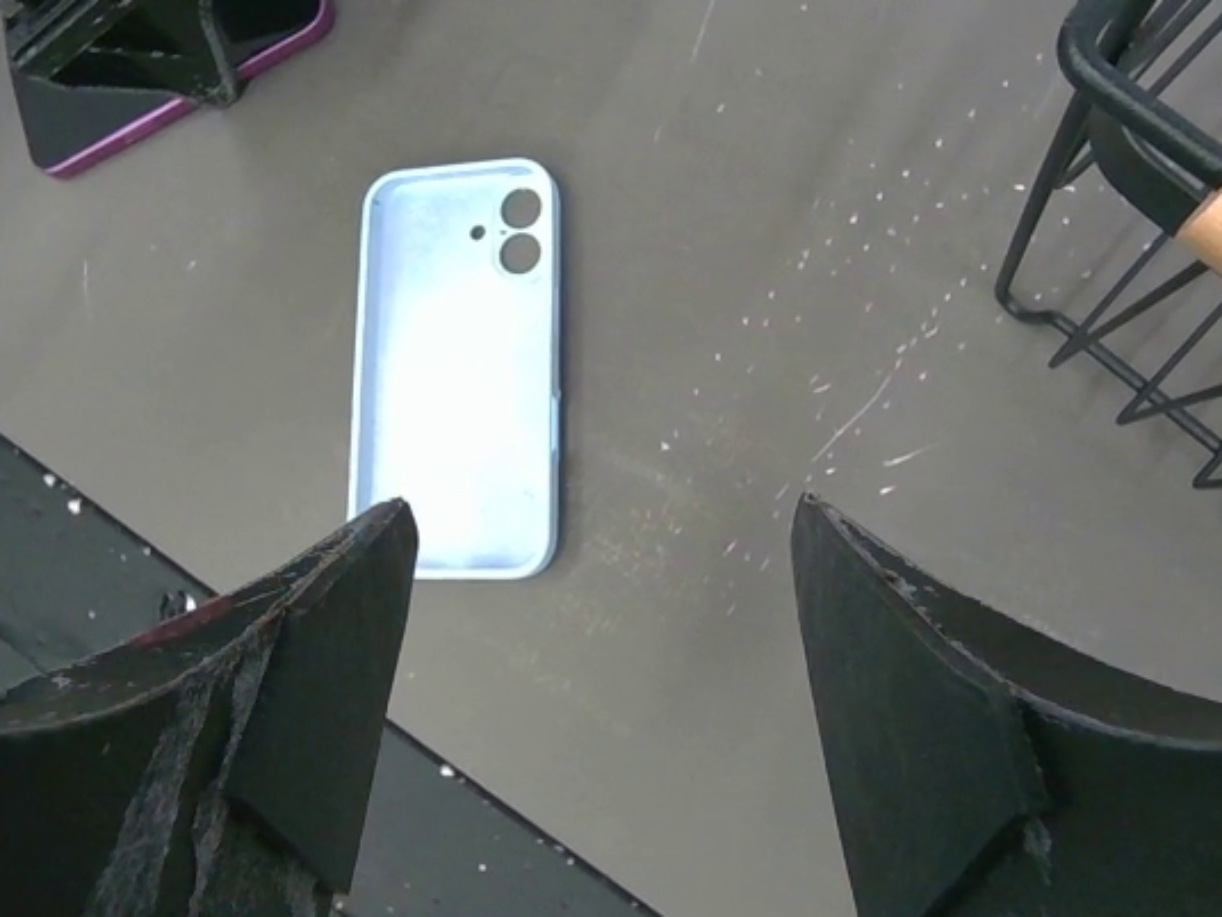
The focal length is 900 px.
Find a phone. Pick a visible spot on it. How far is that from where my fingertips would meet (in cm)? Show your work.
Where the fingertips would meet: pixel (602, 519), depth ≈ 14.9 cm
Phone: pixel (454, 391), depth ≈ 32.9 cm
Ahead = object depth - fingertip depth = 32.9 - 14.9 = 18.0 cm
Right of the fingertips ≈ -5.9 cm
Down from the fingertips ≈ -2.3 cm
Straight-line distance = sqrt(ahead^2 + right^2 + down^2) = sqrt(18.0^2 + (-5.9)^2 + (-2.3)^2) = 19.1 cm
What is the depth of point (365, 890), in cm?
30.5
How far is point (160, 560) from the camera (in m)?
0.345
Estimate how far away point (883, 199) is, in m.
0.310
